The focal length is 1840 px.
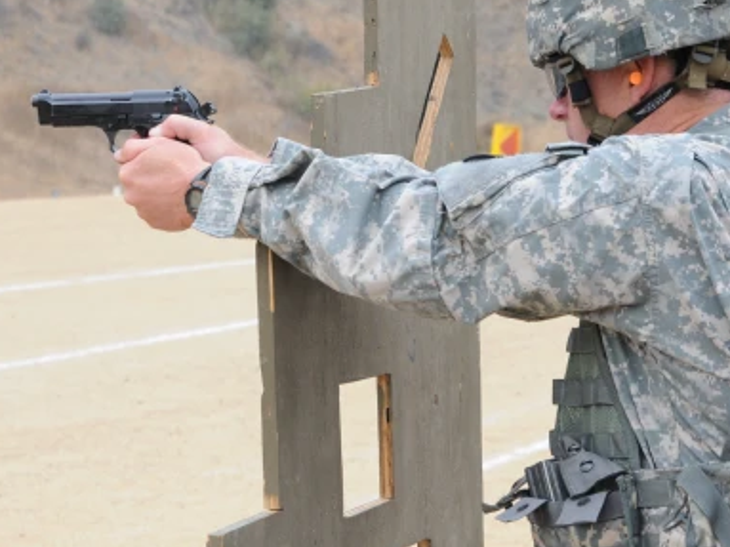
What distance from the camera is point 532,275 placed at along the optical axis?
2675mm

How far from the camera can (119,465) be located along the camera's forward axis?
8.51 metres

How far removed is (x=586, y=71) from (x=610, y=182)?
0.36m

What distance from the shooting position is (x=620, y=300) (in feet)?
8.83

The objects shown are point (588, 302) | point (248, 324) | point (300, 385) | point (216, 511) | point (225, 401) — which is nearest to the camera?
point (588, 302)

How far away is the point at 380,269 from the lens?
274 cm

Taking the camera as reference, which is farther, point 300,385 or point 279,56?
point 279,56

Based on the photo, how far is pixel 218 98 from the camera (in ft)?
120

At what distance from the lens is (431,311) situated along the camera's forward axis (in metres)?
2.79

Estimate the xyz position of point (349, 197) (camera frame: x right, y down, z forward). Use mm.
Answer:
(-23, -116, 2789)

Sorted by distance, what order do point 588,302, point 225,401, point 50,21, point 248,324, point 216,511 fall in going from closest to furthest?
point 588,302 < point 216,511 < point 225,401 < point 248,324 < point 50,21

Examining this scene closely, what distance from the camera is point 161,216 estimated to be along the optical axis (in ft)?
10.0

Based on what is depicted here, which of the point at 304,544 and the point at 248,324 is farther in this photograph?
the point at 248,324

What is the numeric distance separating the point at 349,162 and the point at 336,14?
1654 inches

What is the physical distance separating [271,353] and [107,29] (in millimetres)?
34235

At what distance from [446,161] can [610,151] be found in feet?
4.13

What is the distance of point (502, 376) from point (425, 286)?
331 inches

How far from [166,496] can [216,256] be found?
9.74m

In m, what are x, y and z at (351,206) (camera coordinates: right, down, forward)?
(-0.02, -0.10, 2.78)

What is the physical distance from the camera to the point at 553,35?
116 inches

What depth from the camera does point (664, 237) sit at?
2659 millimetres

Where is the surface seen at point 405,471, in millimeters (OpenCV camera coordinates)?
(83, 412, 3845)

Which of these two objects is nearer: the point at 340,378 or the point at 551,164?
the point at 551,164
